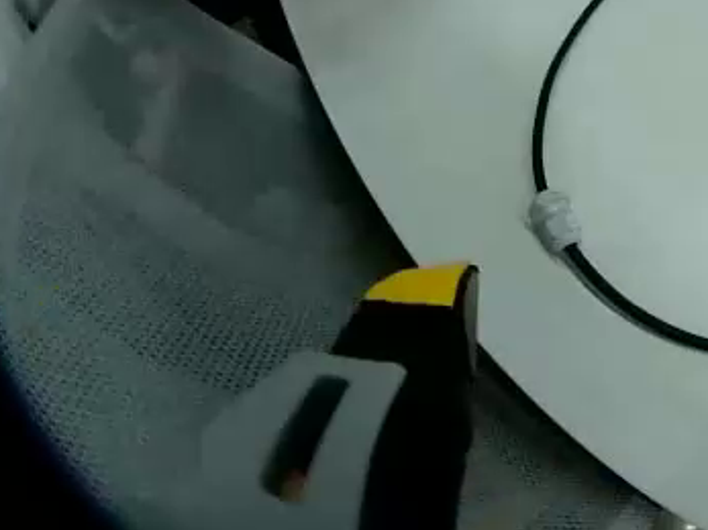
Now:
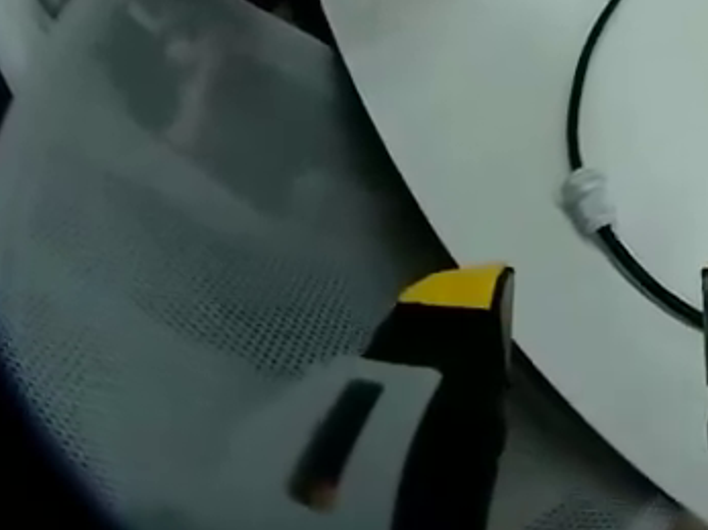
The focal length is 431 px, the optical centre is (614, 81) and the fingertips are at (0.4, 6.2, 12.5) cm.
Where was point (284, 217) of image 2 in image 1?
[253, 235]
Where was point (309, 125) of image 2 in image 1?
[276, 145]
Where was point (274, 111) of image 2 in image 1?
[244, 130]
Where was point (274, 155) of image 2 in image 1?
[240, 172]
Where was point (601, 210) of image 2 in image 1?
[567, 229]
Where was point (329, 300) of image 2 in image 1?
[298, 316]
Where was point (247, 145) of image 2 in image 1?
[219, 163]
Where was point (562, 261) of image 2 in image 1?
[530, 277]
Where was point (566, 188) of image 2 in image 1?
[532, 209]
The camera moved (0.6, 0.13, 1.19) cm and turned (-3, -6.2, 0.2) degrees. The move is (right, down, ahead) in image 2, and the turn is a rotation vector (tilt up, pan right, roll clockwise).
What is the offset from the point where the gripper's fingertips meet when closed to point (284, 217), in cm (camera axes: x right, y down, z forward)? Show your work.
Match in image 1: (253, 235)
Lens distortion: too large to triangulate
Estimated depth ≈ 18.0 cm
Right of the camera ≈ -18.5 cm
Down from the camera ≈ 7.6 cm
Offset = (right, down, depth) − fingertips = (-18.5, 7.6, 18.0) − (0.4, 6.2, 12.5) = (-18.9, 1.4, 5.5) cm
Between the fingers? no
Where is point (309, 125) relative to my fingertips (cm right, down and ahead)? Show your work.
Match in image 1: (276, 145)
Lens distortion: too large to triangulate
Estimated depth ≈ 25.0 cm
Right of the camera ≈ -21.7 cm
Down from the camera ≈ 3.1 cm
Offset = (right, down, depth) − fingertips = (-21.7, 3.1, 25.0) − (0.4, 6.2, 12.5) = (-22.1, -3.1, 12.5) cm
Between the fingers? no
